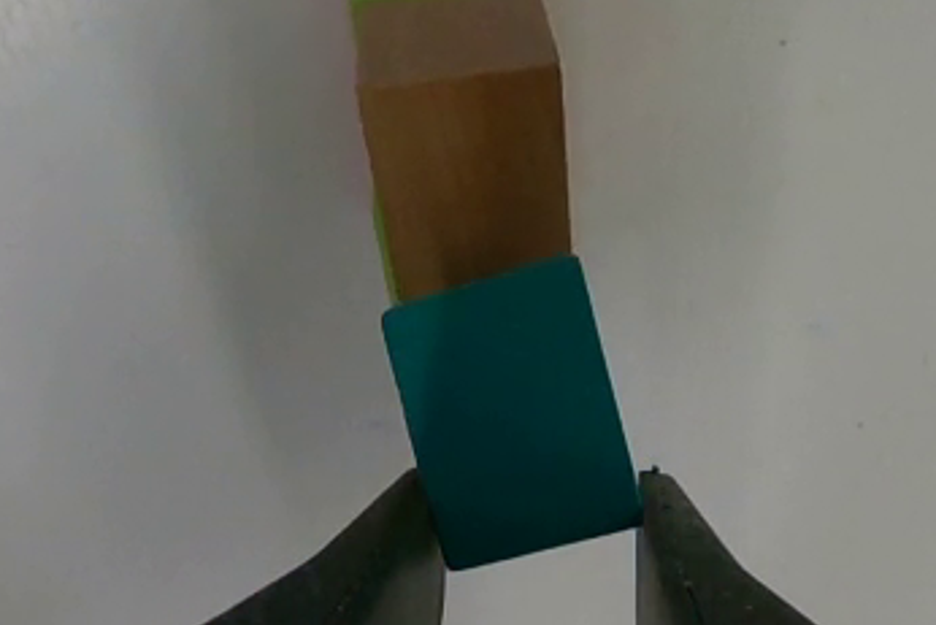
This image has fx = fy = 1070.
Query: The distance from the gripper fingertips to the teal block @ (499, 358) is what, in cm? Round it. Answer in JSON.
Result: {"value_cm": 3}
